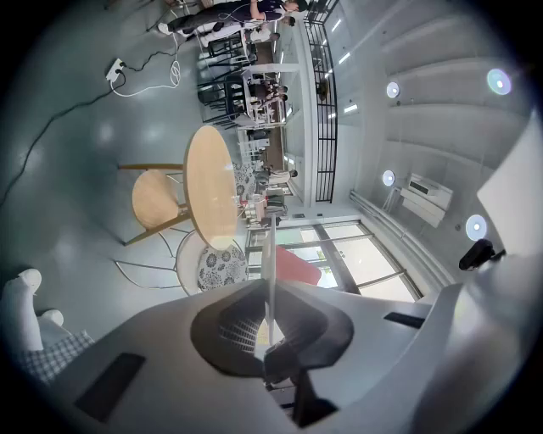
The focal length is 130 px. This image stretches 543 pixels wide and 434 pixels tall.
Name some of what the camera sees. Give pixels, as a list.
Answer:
- plate [269, 254]
- slice [297, 265]

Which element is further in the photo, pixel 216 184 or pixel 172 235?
pixel 172 235

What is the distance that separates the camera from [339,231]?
3.86m

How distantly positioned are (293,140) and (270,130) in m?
1.05

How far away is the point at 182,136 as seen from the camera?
1.16 m

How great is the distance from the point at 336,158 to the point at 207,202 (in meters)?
5.06

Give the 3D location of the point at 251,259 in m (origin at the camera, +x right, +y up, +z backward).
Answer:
(-0.477, -1.175, -3.330)

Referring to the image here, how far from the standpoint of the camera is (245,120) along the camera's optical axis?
176.9 cm

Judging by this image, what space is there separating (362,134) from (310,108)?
2093mm

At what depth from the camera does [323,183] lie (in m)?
4.74

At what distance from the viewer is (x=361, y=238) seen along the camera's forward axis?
3.47 meters

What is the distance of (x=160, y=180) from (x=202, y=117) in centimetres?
162.9

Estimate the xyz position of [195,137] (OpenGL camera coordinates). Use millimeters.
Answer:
(-231, 248, -331)

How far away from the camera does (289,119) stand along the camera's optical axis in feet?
14.45

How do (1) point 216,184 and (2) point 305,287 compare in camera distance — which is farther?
(1) point 216,184

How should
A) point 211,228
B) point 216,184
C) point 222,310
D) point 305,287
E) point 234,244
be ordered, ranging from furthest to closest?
point 234,244 → point 216,184 → point 211,228 → point 305,287 → point 222,310

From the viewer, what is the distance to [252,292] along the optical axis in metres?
0.09

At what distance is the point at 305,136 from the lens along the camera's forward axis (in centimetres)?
375.4
